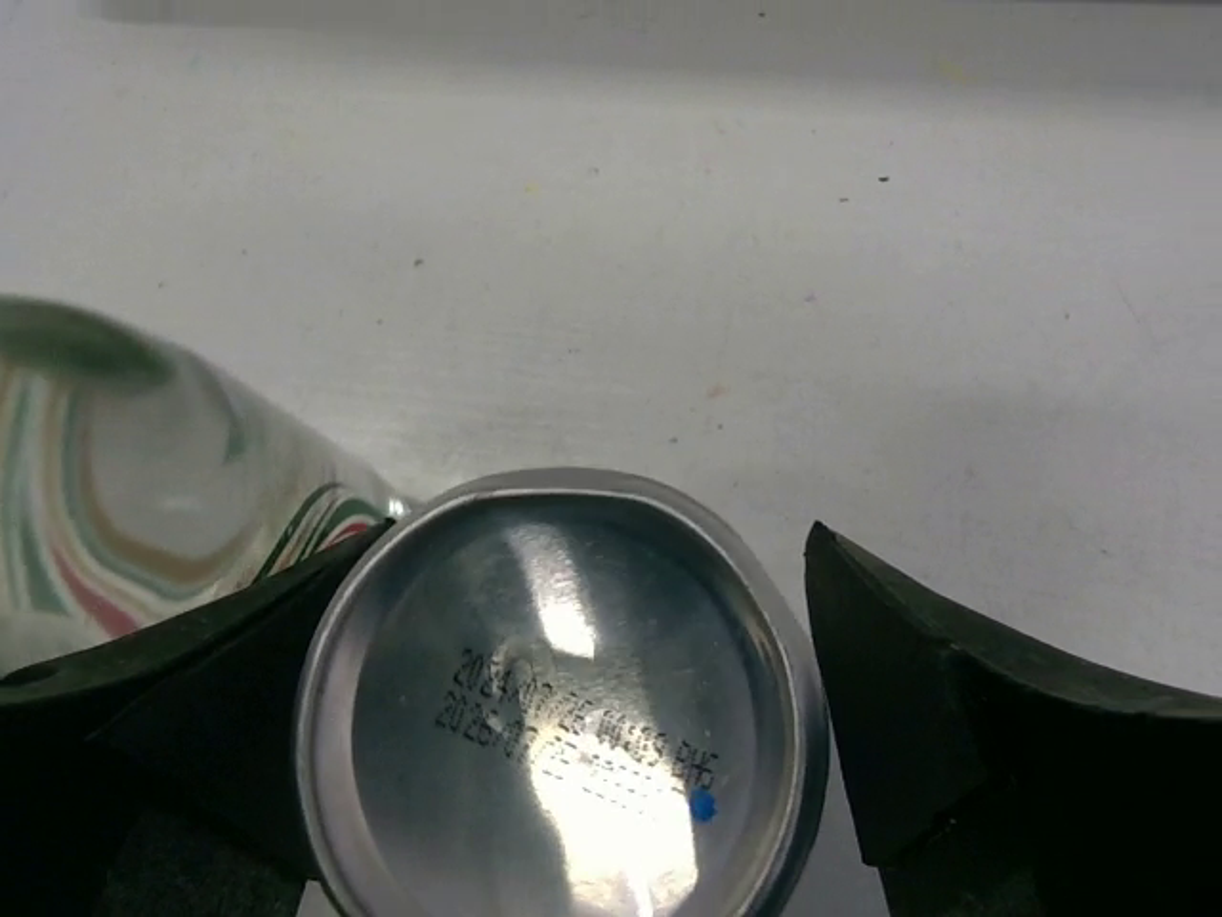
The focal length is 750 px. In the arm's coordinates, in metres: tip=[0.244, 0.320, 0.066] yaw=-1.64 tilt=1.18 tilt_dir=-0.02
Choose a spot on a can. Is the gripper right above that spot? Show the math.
Can: at (562, 715)
Spot straight below the gripper: (600, 547)
Offset right in the image ≈ 0.003 m
Offset up in the image ≈ -0.030 m
Image right, in the arm's axes = (cos(yaw), sin(yaw)) = (cos(-1.64), sin(-1.64)) = (-0.069, -0.998)
Image up, in the arm's axes = (-sin(yaw), cos(yaw)) = (0.998, -0.069)
Move = offset right · image right + offset up · image up = 0.003 · (-0.069, -0.998) + (-0.030) · (0.998, -0.069) = (-0.030, -0.001) m
New position = tip + move = (0.244, 0.320) + (-0.030, -0.001) = (0.214, 0.319) m
Length of the move = √((-0.030)² + (-0.001)²) = 0.030 m
Lined up (within 0.02 m)? 0.030 ≥ 0.02, so no
